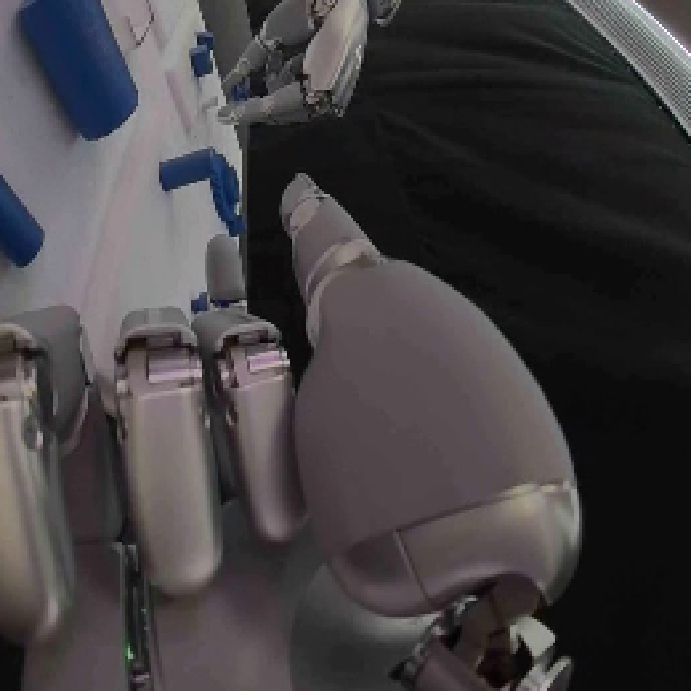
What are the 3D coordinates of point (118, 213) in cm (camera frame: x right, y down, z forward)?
(-12.2, -5.3, 16.2)

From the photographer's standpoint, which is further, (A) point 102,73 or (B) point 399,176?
(B) point 399,176

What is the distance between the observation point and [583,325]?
0.694 metres

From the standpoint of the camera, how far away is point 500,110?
1012mm

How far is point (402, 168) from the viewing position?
900mm

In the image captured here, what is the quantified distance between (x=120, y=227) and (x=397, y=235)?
0.684m

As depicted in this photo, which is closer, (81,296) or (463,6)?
(81,296)

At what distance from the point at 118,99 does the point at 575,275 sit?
899mm

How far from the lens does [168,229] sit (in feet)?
0.735

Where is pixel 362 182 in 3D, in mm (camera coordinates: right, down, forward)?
(46, -327, 861)

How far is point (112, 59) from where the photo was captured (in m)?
0.107

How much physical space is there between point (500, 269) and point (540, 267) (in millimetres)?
106

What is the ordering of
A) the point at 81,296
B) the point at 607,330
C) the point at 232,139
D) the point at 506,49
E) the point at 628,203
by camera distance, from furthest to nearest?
the point at 506,49
the point at 628,203
the point at 607,330
the point at 232,139
the point at 81,296

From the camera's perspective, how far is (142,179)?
7.52 inches

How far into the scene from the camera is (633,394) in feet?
2.059

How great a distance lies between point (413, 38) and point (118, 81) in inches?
59.13

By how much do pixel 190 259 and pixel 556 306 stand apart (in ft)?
2.434

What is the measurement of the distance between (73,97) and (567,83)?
153.1 cm

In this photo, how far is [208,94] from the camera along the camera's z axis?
34.1 centimetres

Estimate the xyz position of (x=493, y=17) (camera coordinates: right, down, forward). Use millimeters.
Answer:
(719, -1190, 1299)

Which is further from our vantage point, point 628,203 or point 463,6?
point 463,6

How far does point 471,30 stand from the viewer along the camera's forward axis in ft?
4.111

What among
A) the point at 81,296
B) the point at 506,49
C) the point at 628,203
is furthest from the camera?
the point at 506,49
